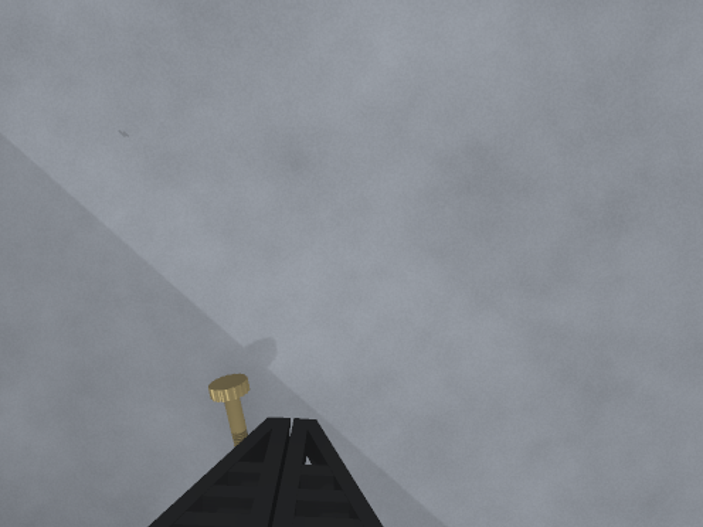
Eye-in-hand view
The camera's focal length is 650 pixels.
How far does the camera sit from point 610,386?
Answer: 23.9 cm
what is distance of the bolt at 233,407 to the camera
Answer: 23.4 cm
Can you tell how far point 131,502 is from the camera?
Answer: 25.5 cm
